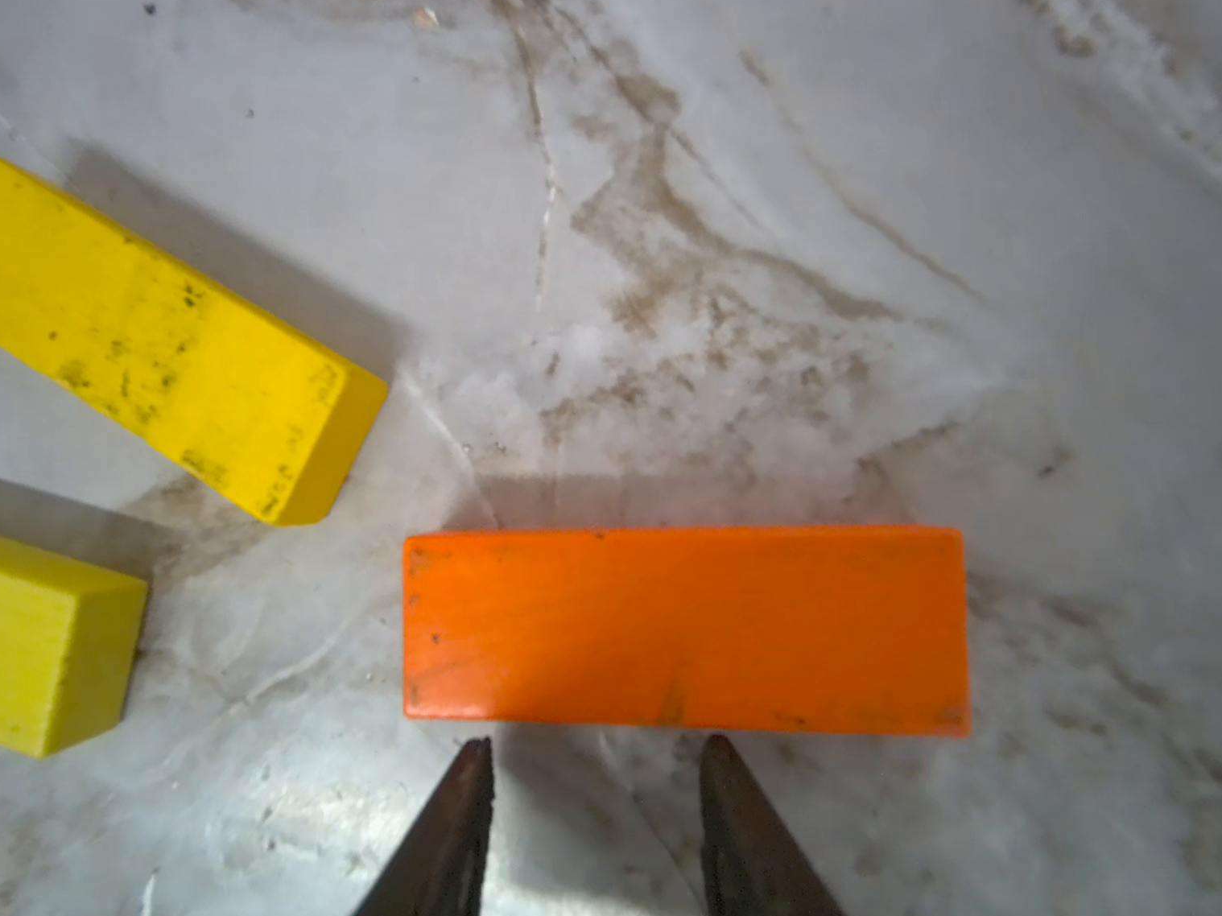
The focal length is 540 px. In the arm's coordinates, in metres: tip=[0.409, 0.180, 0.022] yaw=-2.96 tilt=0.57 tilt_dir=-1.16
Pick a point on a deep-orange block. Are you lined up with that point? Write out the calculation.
Deep-orange block: at (799, 630)
Spot straight below the gripper: (605, 759)
Error right in the image ≈ 0.031 m
Error up in the image ≈ 0.026 m
Image right, in the arm's axes = (cos(yaw), sin(yaw)) = (cos(-2.96), sin(-2.96)) = (-0.984, -0.181)
Image up, in the arm's axes = (-sin(yaw), cos(yaw)) = (0.181, -0.984)
Move = error right × image right + error up × image up = 0.031 × (-0.984, -0.181) + 0.026 × (0.181, -0.984) = (-0.026, -0.031) m
Target = tip + move = (0.409, 0.180) + (-0.026, -0.031) = (0.383, 0.149) m
Distance to move = √((-0.026)² + (-0.031)²) = 0.040 m
Lined up (within 0.02 m)? 0.040 ≥ 0.02, so no
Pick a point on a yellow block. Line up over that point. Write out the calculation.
Yellow block: at (215, 381)
Spot straight below the gripper: (605, 759)
Error right in the image ≈ -0.071 m
Error up in the image ≈ 0.064 m
Image right, in the arm's axes = (cos(yaw), sin(yaw)) = (cos(-2.96), sin(-2.96)) = (-0.984, -0.181)
Image up, in the arm's axes = (-sin(yaw), cos(yaw)) = (0.181, -0.984)
Move = error right × image right + error up × image up = -0.071 × (-0.984, -0.181) + 0.064 × (0.181, -0.984) = (0.081, -0.050) m
Target = tip + move = (0.409, 0.180) + (0.081, -0.050) = (0.490, 0.130) m
Distance to move = √(0.081² + (-0.050)²) = 0.095 m
Lined up before the move (within 0.02 m)? 0.095 ≥ 0.02, so no
